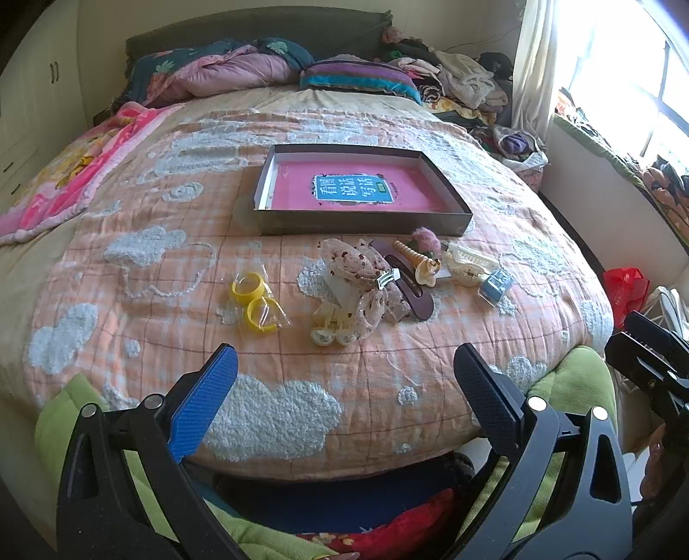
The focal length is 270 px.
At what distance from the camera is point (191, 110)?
0.82 m

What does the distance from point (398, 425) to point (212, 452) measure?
17.9 cm

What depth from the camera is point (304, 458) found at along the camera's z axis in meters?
0.21

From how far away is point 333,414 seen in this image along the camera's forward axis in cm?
21.6

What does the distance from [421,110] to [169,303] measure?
3.747ft

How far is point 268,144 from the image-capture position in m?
0.50

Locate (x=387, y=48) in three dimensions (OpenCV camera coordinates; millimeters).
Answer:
(319, -1665, 1412)

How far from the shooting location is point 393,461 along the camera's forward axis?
0.763 feet

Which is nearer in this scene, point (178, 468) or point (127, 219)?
point (178, 468)

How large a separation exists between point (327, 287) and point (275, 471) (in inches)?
8.06

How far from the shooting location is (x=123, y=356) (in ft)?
0.66

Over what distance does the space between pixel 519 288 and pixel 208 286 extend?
0.40 metres

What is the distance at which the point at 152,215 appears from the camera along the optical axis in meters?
0.34

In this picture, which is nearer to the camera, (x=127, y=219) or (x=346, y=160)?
(x=127, y=219)

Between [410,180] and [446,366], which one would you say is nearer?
[446,366]

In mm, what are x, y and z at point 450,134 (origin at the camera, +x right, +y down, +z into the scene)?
(350, -462, 740)

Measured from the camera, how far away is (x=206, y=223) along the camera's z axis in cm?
33.5

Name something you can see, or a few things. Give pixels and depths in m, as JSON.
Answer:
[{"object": "ridged ice-cream-cone clip", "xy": [420, 263], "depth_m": 0.287}, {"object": "gauzy dotted bow", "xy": [362, 276], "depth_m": 0.240}, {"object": "fuzzy pink pompom", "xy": [426, 239], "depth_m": 0.316}, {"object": "smooth maroon oval hair clip", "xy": [411, 289], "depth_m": 0.280}, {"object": "quilt", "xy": [151, 216], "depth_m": 0.338}, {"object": "small blue box", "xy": [495, 287], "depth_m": 0.288}]
